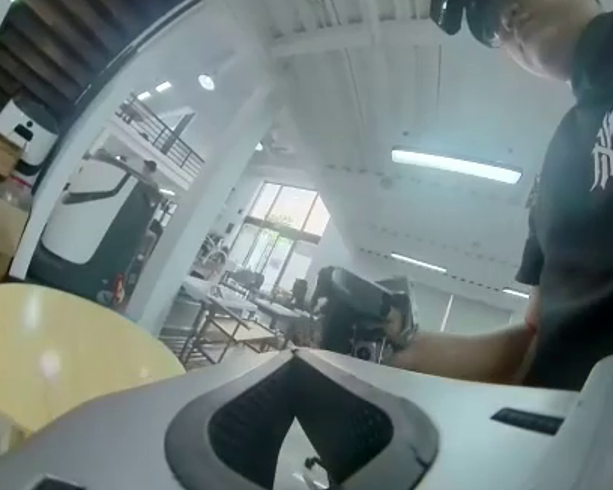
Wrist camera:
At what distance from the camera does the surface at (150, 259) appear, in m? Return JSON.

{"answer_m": 1.49}

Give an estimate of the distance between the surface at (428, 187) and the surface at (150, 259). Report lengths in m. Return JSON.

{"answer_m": 3.15}

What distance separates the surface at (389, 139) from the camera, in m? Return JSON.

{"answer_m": 2.28}

